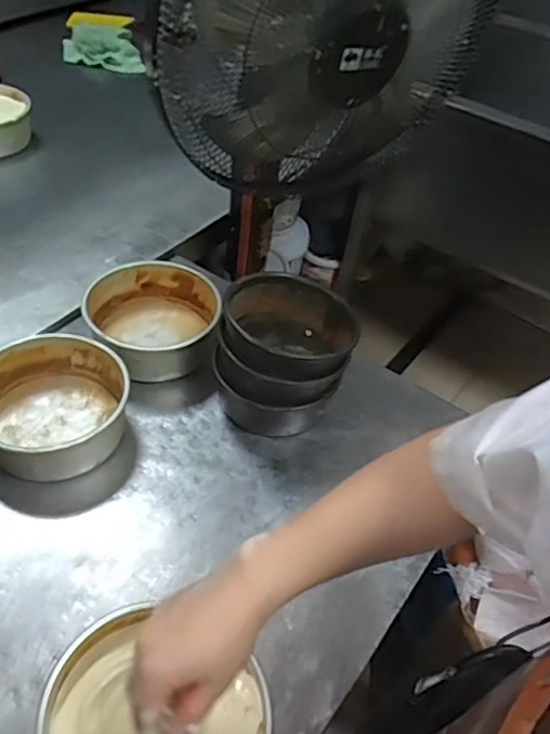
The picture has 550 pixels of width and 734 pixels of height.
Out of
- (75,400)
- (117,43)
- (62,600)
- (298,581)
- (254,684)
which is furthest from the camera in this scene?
(117,43)

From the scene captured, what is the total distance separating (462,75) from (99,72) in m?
0.923

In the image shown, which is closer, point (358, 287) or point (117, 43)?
point (117, 43)

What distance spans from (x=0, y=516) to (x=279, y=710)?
1.197 ft

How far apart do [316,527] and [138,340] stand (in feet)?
1.754

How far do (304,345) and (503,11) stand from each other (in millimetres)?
1747

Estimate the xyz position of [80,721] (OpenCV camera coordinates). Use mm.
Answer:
(-158, 288, 477)

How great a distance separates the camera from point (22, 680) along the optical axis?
548 millimetres

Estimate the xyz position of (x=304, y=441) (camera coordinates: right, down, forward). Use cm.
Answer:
(3.7, 9.7, 79.1)

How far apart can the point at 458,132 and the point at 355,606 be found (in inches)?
42.04

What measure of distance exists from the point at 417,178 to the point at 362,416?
33.10 inches

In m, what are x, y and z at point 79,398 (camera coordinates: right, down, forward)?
(-0.257, 0.042, 0.788)

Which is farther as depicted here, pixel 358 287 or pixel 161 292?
pixel 358 287

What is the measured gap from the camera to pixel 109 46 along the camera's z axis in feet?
4.938

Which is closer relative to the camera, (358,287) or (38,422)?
(38,422)

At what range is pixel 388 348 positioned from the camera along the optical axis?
226.2 centimetres

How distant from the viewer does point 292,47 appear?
74.0 cm

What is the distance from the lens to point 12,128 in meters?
1.155

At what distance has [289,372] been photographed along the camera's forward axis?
2.326ft

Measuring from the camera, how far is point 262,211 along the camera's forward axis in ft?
3.627

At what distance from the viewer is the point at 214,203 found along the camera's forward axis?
1.110 metres

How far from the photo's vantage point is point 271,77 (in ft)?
2.510

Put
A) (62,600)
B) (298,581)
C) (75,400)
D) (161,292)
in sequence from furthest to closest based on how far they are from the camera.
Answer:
(161,292) > (75,400) > (62,600) > (298,581)
